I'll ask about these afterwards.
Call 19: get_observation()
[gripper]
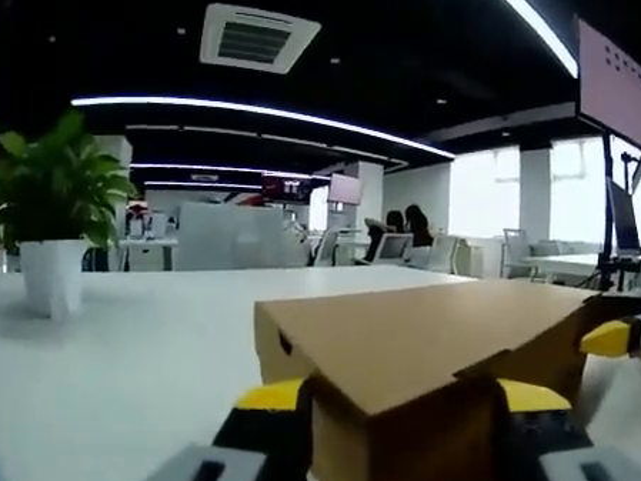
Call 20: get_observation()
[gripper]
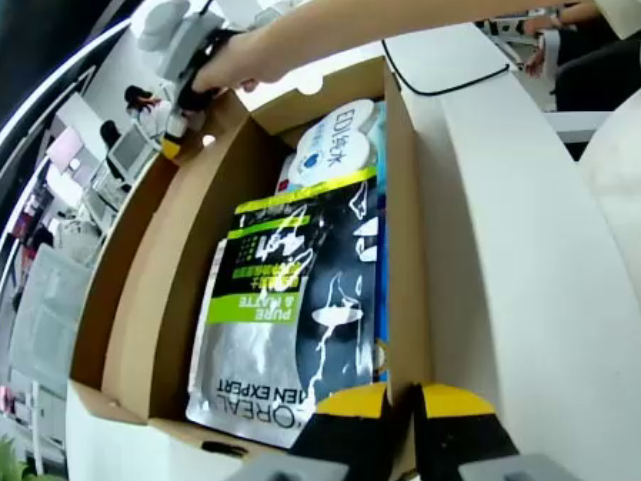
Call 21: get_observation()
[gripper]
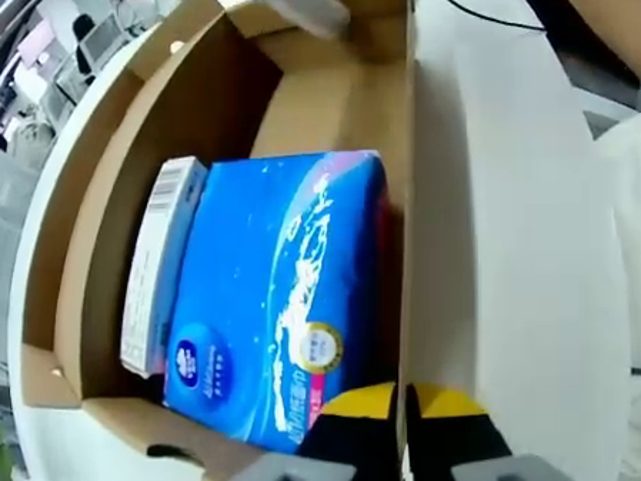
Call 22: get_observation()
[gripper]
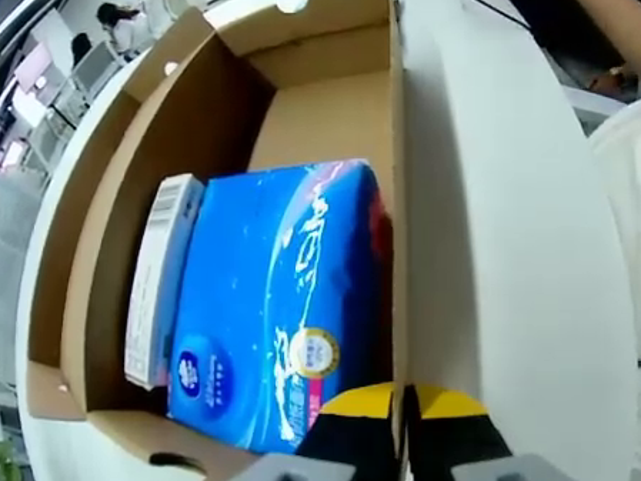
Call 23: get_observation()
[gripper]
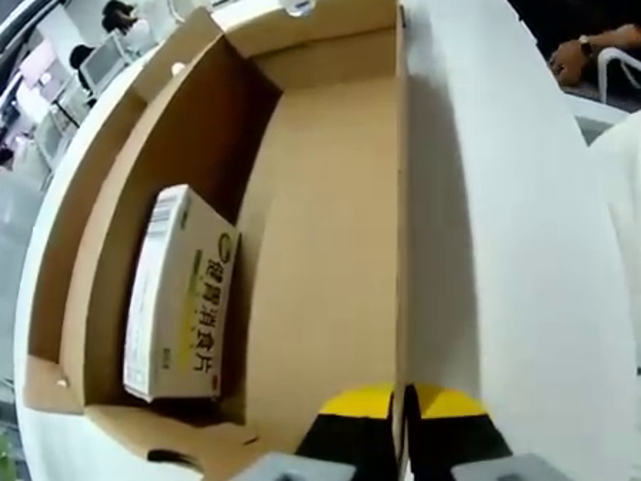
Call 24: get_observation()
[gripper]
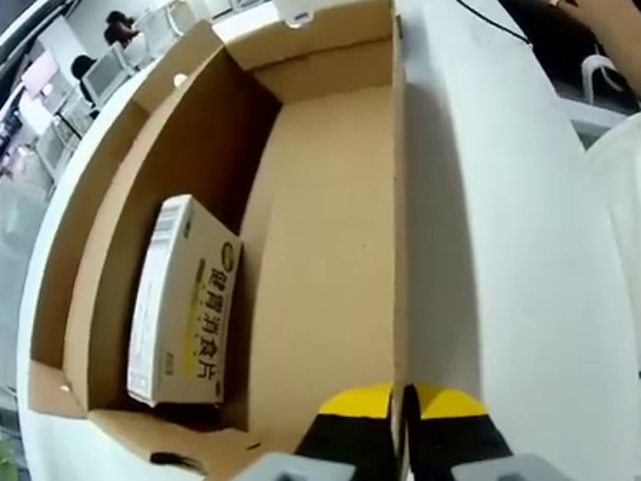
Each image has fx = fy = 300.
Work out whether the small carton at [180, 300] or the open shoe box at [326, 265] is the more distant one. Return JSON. {"answer": "open shoe box"}
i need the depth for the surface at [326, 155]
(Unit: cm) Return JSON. {"answer_cm": 23.2}
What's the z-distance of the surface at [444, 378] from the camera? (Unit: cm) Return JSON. {"answer_cm": 13.8}
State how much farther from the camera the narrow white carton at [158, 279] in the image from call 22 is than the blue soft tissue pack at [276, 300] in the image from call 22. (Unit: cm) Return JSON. {"answer_cm": 2.1}
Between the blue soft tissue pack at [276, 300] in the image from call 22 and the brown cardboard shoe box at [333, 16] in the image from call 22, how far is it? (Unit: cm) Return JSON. {"answer_cm": 21.2}
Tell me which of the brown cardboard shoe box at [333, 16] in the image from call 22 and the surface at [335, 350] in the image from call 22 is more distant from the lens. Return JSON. {"answer": "brown cardboard shoe box at [333, 16] in the image from call 22"}
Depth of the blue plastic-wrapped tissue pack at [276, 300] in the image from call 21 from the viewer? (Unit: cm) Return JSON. {"answer_cm": 11.8}
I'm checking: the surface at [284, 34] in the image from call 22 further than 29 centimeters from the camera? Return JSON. {"answer": false}
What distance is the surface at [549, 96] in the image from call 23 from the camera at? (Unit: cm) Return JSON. {"answer_cm": 18.7}
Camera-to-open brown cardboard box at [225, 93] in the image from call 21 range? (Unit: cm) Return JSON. {"answer_cm": 21.8}
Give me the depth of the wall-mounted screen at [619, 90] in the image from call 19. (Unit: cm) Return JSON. {"answer_cm": 50.9}
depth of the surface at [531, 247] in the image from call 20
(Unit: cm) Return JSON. {"answer_cm": 16.3}
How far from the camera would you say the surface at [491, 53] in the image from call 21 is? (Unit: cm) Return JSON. {"answer_cm": 21.0}
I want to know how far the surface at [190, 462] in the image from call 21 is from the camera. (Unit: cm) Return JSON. {"answer_cm": 8.5}
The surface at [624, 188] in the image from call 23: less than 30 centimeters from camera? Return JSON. {"answer": true}
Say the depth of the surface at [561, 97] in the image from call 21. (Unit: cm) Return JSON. {"answer_cm": 17.2}
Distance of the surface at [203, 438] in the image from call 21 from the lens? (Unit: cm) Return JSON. {"answer_cm": 10.0}
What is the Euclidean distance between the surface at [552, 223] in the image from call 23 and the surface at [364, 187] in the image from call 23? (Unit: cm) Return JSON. {"answer_cm": 12.7}
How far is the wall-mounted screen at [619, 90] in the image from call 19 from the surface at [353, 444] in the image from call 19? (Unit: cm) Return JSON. {"answer_cm": 115.6}
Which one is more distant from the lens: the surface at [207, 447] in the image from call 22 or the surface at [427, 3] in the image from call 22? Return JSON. {"answer": "surface at [427, 3] in the image from call 22"}
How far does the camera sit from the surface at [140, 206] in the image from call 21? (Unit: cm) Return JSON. {"answer_cm": 15.6}
